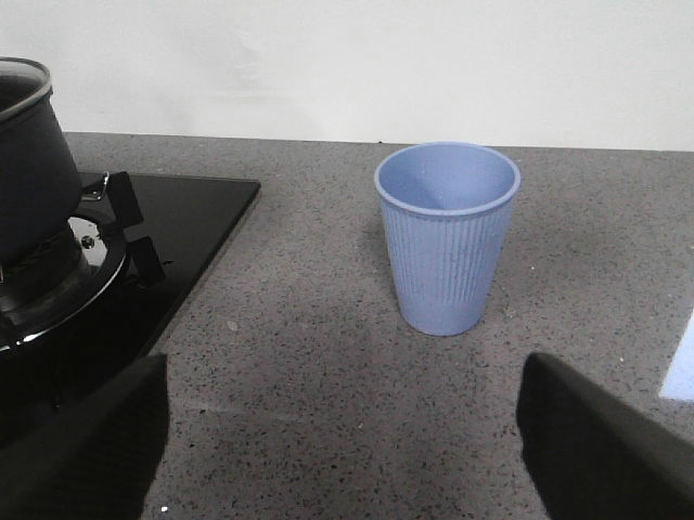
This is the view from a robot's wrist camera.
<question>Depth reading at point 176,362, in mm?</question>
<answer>Estimated at 350 millimeters.</answer>
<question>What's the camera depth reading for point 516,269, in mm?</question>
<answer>Its depth is about 397 millimeters.</answer>
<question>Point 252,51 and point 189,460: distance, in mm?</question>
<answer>About 404 millimeters.</answer>
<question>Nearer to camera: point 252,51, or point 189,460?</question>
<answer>Point 189,460.</answer>
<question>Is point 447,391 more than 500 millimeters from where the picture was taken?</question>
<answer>No</answer>
